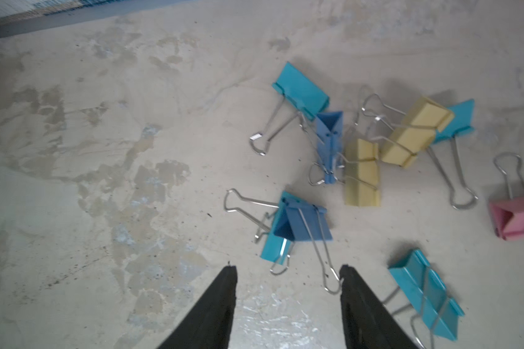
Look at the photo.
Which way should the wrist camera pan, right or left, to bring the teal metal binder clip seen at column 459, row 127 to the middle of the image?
right
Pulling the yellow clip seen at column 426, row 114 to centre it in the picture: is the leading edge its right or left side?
left
